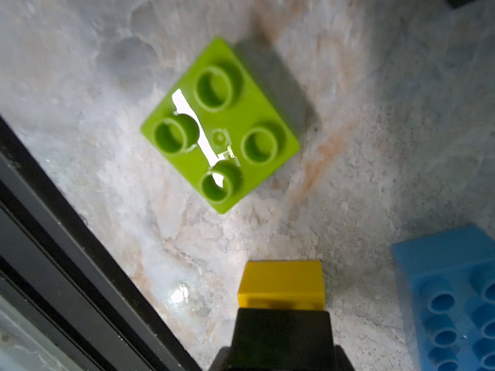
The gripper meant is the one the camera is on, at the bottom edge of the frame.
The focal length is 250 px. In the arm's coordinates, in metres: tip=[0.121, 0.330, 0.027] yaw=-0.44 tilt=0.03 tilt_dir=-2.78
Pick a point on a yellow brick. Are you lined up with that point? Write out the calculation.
Yellow brick: at (280, 283)
Spot straight below the gripper: (278, 359)
Offset right in the picture ≈ 0.001 m
Offset up in the picture ≈ 0.025 m
Picture right, in the arm's axes = (cos(yaw), sin(yaw)) = (cos(-0.44), sin(-0.44)) = (0.905, -0.426)
Picture up, in the arm's axes = (-sin(yaw), cos(yaw)) = (0.426, 0.905)
Move = offset right × picture right + offset up × picture up = 0.001 × (0.905, -0.426) + 0.025 × (0.426, 0.905) = (0.012, 0.022) m
Goal = tip + move = (0.121, 0.330) + (0.012, 0.022) = (0.133, 0.352) m
Length of the move = √(0.012² + 0.022²) = 0.025 m
Lined up (within 0.02 m)? 0.025 ≥ 0.02, so no
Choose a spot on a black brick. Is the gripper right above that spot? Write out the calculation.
Black brick: at (281, 336)
Spot straight below the gripper: (278, 359)
Offset right in the picture ≈ 0.001 m
Offset up in the picture ≈ 0.021 m
Picture right, in the arm's axes = (cos(yaw), sin(yaw)) = (cos(-0.44), sin(-0.44)) = (0.905, -0.426)
Picture up, in the arm's axes = (-sin(yaw), cos(yaw)) = (0.426, 0.905)
Move = offset right × picture right + offset up × picture up = 0.001 × (0.905, -0.426) + 0.021 × (0.426, 0.905) = (0.010, 0.019) m
Goal = tip + move = (0.121, 0.330) + (0.010, 0.019) = (0.131, 0.349) m
Length of the move = √(0.010² + 0.019²) = 0.021 m
Lined up (within 0.02 m)? 0.021 ≥ 0.02, so no
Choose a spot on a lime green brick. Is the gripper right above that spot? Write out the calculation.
Lime green brick: at (220, 125)
Spot straight below the gripper: (278, 359)
Offset right in the picture ≈ -0.016 m
Offset up in the picture ≈ 0.078 m
Picture right, in the arm's axes = (cos(yaw), sin(yaw)) = (cos(-0.44), sin(-0.44)) = (0.905, -0.426)
Picture up, in the arm's axes = (-sin(yaw), cos(yaw)) = (0.426, 0.905)
Move = offset right × picture right + offset up × picture up = -0.016 × (0.905, -0.426) + 0.078 × (0.426, 0.905) = (0.019, 0.077) m
Goal = tip + move = (0.121, 0.330) + (0.019, 0.077) = (0.140, 0.407) m
Length of the move = √(0.019² + 0.077²) = 0.079 m
Lined up (within 0.02 m)? 0.079 ≥ 0.02, so no
